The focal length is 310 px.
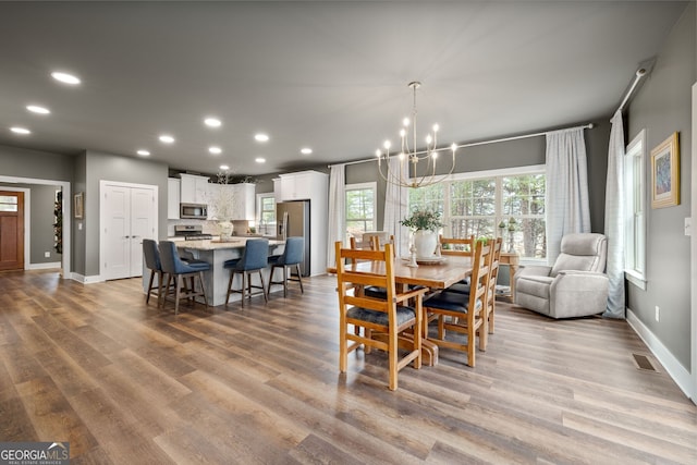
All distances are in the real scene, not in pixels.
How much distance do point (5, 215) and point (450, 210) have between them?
10436 millimetres

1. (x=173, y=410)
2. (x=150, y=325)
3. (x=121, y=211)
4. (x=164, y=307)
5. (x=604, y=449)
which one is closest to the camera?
(x=604, y=449)

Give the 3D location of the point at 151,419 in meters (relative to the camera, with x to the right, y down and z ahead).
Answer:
(-1.11, 1.06, 1.76)

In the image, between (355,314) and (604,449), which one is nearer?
(604,449)

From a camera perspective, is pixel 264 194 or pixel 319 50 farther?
pixel 264 194

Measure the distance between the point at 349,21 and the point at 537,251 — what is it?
14.0ft

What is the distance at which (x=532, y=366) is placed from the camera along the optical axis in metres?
2.44

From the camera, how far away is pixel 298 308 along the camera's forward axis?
4.14 m

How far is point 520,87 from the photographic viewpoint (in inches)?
123

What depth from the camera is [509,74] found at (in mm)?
2857

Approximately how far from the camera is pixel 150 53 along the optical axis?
8.26ft

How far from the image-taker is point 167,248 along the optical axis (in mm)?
3818

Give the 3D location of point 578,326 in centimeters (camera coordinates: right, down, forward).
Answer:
(253, 103, 344)

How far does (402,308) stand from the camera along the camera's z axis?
7.84 ft

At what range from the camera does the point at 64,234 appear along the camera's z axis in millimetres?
6566

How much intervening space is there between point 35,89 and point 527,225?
20.8 feet

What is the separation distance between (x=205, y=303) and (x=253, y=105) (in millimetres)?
2667

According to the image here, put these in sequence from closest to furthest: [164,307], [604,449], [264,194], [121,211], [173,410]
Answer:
1. [604,449]
2. [173,410]
3. [164,307]
4. [121,211]
5. [264,194]

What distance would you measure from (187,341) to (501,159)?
16.3 feet

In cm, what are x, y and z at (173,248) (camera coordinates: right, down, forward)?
(-211, 20, 378)

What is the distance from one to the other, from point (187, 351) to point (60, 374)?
0.84 m

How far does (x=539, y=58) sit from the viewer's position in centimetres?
258

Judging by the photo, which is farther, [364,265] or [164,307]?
[164,307]
